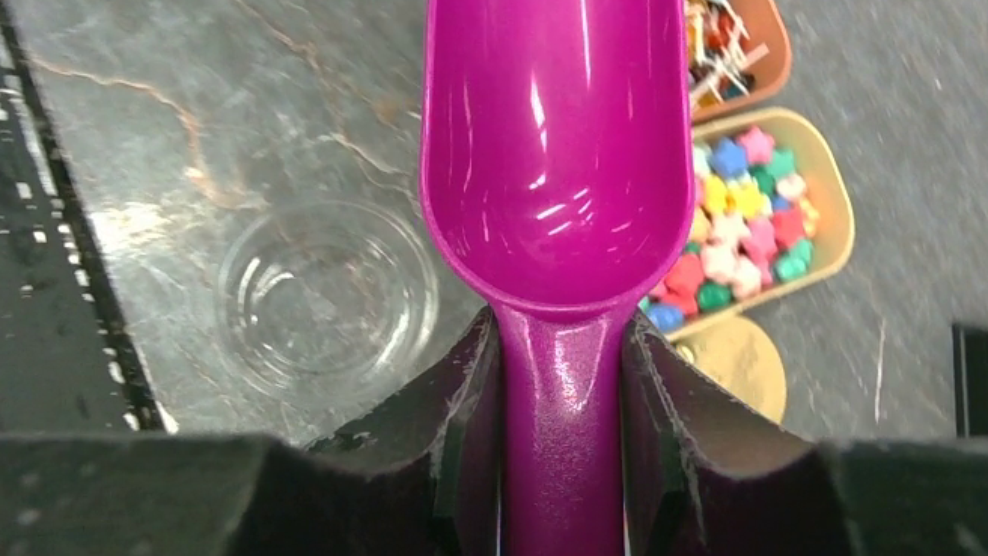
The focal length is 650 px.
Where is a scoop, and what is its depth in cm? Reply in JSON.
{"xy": [553, 160], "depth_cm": 15.5}
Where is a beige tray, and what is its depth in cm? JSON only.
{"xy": [779, 121], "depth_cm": 39.4}
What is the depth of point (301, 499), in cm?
3.8
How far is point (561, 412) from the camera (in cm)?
11.9
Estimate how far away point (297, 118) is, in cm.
31.3
